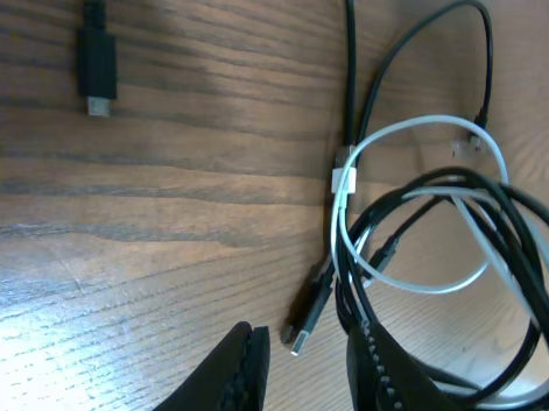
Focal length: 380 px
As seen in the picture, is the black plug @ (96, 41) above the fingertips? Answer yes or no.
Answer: yes
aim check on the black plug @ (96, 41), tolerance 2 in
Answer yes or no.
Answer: no
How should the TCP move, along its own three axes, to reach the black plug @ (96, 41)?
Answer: 2.8 in left, then 2.7 in up, then 2.6 in forward
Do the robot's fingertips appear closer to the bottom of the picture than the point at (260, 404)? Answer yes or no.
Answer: no
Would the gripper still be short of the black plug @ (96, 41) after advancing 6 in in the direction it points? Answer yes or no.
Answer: no
